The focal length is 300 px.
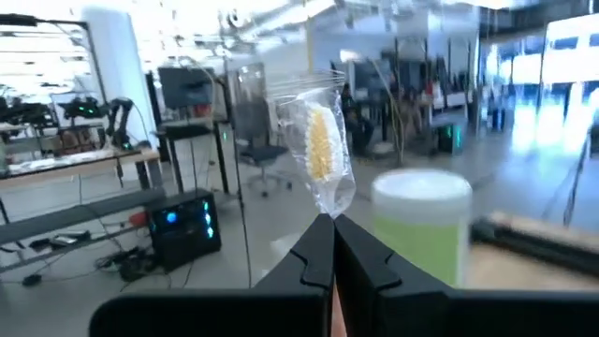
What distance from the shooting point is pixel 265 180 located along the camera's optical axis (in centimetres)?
394.3

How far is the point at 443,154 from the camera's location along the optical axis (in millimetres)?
4273

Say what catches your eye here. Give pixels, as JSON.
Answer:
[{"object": "clear wrapper", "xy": [321, 150]}]

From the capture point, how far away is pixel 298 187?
3685 mm

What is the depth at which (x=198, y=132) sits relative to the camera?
9.608 ft

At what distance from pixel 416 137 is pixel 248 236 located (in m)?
3.00

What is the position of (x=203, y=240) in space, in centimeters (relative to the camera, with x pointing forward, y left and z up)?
(231.4, 75.2, -52.2)

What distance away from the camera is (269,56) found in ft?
14.50

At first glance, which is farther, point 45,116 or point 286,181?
point 286,181

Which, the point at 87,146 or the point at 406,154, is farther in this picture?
the point at 406,154

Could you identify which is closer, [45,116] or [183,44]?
[45,116]

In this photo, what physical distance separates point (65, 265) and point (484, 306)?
3.10m

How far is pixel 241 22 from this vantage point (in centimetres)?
410.9

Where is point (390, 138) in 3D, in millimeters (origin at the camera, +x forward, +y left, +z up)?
(4462, -1306, 496)

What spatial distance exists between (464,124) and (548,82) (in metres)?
1.34

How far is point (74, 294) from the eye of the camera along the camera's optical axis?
1993 millimetres

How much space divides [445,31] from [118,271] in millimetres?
5047

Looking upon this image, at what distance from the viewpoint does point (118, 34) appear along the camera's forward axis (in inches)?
111.66
